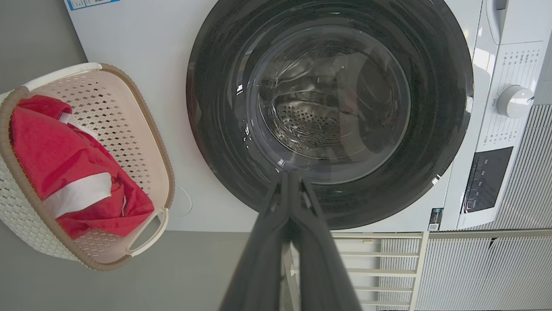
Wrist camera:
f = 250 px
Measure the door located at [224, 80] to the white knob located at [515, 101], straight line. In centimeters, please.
about 46 centimeters
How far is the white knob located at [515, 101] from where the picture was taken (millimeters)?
about 381 millimeters
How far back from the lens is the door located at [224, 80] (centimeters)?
about 41 centimeters
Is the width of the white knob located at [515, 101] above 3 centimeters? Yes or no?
yes
